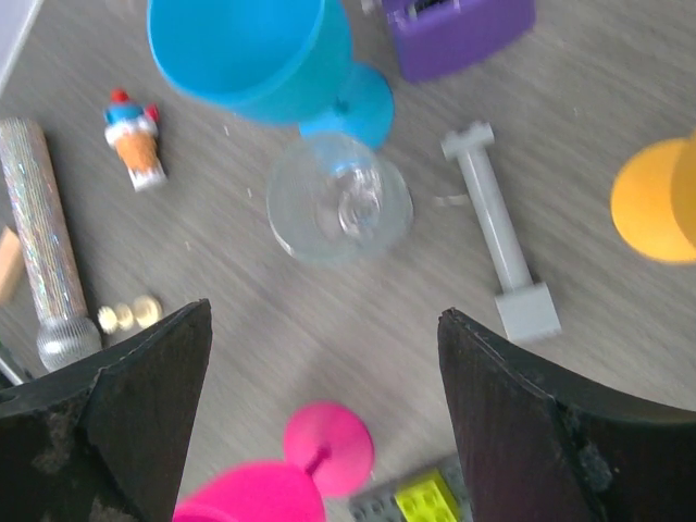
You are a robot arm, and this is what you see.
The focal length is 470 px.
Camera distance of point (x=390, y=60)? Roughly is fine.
Approximately 34 cm.

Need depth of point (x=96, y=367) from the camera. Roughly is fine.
Approximately 9 cm.

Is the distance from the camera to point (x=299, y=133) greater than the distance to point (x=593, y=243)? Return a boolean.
True

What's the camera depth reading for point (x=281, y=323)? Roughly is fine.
Approximately 38 cm.

